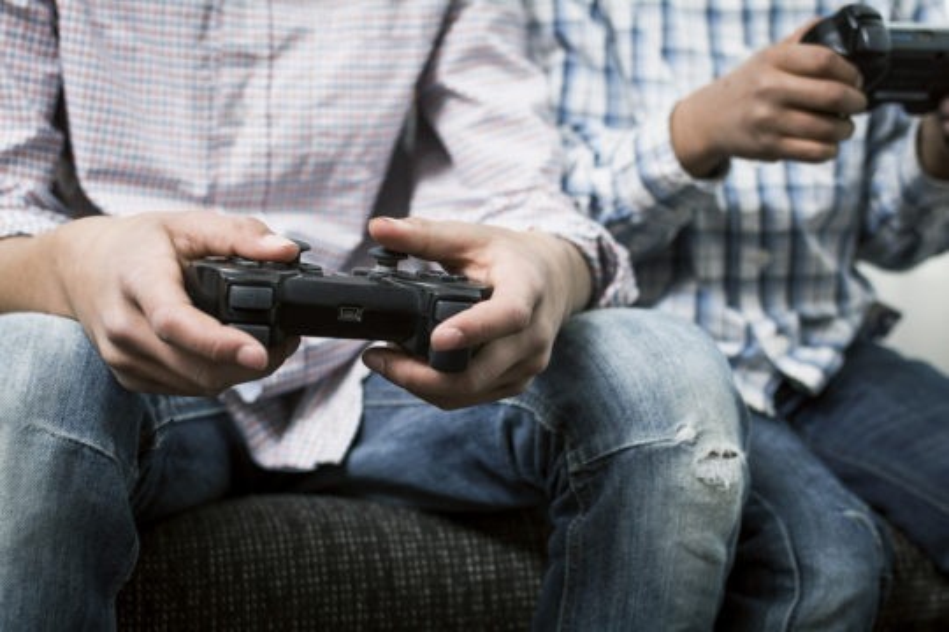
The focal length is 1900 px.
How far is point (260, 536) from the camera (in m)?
1.19
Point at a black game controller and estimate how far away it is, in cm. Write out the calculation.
Position in the image: (336, 302)
Opposite edges: (185, 285), (484, 299)
Span in pixels = √((484 - 185)² + (299 - 285)²) = 299 px
Physical span ≈ 15.0 cm
Distance from the camera = focal length · physical span / span in pixels = 1900 · 15.0 / 299 = 95.3 cm
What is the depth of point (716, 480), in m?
1.08
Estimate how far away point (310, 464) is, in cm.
124.5
